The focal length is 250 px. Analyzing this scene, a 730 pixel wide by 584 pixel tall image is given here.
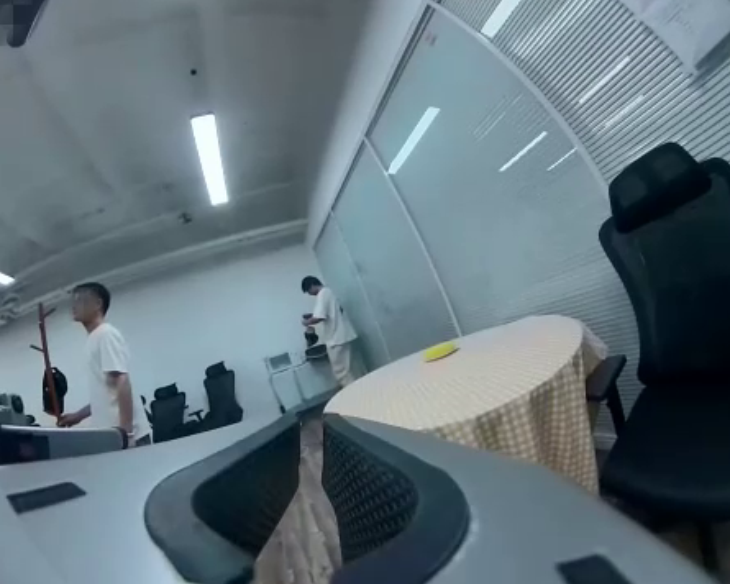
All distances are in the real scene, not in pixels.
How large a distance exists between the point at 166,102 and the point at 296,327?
322.8 centimetres

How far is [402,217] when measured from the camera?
71.58 inches

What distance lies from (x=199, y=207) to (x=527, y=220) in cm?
346.9

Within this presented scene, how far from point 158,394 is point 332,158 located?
333.8 cm

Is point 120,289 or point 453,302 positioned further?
point 120,289

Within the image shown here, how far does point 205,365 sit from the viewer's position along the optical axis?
2.893 m

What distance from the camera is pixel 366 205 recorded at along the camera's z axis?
216.6 centimetres

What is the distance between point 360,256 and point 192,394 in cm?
286.9

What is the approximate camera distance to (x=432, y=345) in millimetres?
1936

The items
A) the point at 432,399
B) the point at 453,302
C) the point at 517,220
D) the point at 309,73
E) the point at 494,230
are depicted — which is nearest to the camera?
the point at 432,399

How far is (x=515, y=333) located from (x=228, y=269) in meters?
3.602

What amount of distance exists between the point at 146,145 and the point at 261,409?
368.4 cm

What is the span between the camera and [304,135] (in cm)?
271.0

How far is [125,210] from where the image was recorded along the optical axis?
2473 mm

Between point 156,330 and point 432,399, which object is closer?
point 432,399

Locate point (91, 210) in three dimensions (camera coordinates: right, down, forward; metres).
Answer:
(-3.728, -1.193, 2.095)

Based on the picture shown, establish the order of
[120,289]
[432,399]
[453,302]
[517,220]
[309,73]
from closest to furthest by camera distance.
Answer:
1. [432,399]
2. [517,220]
3. [453,302]
4. [309,73]
5. [120,289]

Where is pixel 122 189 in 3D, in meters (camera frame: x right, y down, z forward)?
(-3.111, -1.409, 2.180)

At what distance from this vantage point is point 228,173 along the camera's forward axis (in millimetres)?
2920

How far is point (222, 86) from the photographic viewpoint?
1837 mm

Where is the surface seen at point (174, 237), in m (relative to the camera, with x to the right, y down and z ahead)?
(-2.936, -0.894, 3.136)

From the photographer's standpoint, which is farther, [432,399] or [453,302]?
[453,302]

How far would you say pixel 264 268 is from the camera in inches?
140.08
